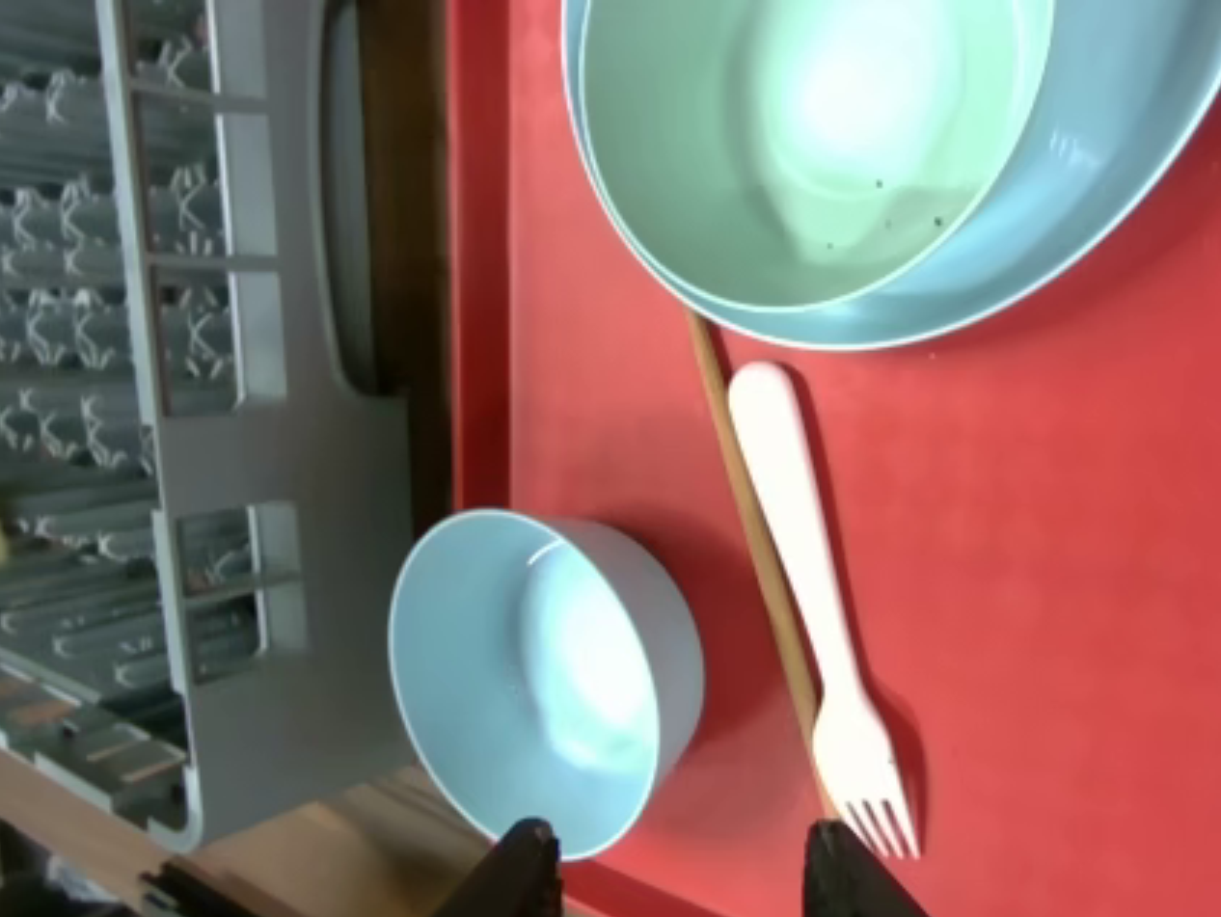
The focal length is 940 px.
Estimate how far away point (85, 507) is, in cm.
46.9
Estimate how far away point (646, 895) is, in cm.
35.2
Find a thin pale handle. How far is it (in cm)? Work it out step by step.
Location: (762, 400)
Edge pixels: (753, 363), (836, 697)
Size in the image = √((836 − 753)² + (697 − 363)²) = 344 px
Actual size ≈ 10.4 cm
Depth = focal length × actual size ÷ size in the image = 940 × 10.4 ÷ 344 = 28.4 cm
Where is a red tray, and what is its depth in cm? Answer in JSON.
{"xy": [1181, 481], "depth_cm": 22.9}
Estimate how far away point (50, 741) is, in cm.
42.8
